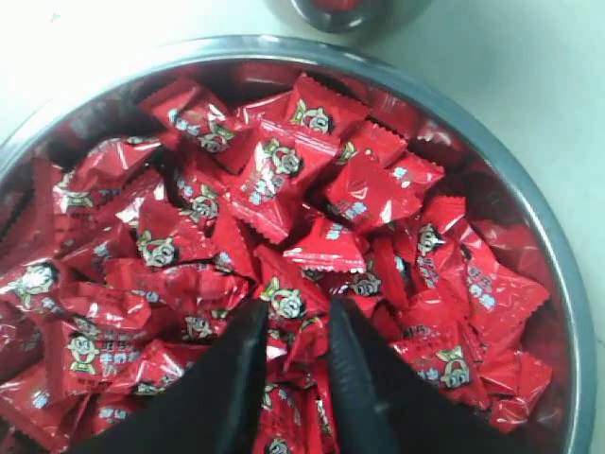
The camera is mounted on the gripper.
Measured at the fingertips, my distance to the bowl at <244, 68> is 9.6 centimeters.
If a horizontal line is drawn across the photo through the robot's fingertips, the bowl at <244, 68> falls above it.
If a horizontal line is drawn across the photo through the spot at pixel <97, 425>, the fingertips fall above it.
